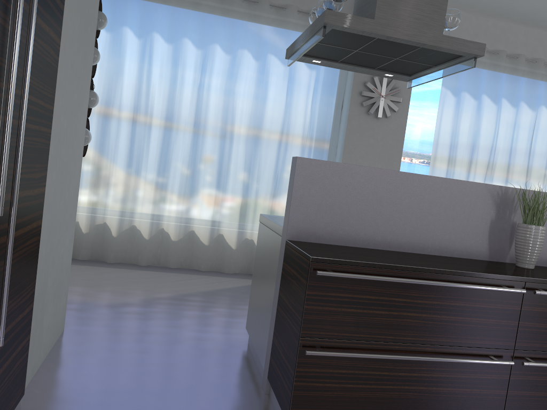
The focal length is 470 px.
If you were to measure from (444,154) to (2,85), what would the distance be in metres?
5.38

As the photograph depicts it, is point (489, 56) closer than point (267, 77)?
No

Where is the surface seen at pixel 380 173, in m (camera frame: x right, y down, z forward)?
(0.59, -0.17, 2.61)

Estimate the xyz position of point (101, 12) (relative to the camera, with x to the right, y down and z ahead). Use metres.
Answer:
(-1.48, -1.65, 4.06)

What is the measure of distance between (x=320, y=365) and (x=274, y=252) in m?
0.80

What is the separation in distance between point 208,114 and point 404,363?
3.81 metres

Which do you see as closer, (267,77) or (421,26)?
(421,26)

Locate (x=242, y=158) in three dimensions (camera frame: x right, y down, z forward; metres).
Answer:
(-0.35, -0.52, 5.36)

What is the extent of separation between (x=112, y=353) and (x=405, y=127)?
424 cm

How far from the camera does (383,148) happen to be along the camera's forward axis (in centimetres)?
566

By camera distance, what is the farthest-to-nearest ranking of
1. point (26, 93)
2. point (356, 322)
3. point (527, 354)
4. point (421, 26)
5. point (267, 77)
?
point (267, 77)
point (421, 26)
point (527, 354)
point (356, 322)
point (26, 93)

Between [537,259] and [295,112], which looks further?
[295,112]

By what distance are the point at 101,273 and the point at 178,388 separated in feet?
8.29

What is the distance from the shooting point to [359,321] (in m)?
2.14

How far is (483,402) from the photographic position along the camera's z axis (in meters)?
2.31

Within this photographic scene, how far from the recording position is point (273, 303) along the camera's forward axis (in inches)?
104

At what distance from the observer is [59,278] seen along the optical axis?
9.15ft

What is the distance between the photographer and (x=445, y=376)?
7.40 ft

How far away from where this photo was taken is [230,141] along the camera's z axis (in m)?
5.37

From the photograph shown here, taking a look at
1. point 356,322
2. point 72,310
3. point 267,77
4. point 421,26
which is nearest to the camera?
point 356,322

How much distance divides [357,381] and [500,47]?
5395 mm

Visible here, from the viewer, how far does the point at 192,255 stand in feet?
17.7

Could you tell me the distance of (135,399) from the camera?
92.0 inches
